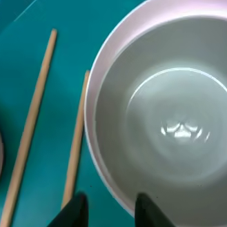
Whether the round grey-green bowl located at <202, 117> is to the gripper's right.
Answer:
yes
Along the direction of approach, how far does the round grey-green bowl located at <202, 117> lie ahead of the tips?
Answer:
85 mm
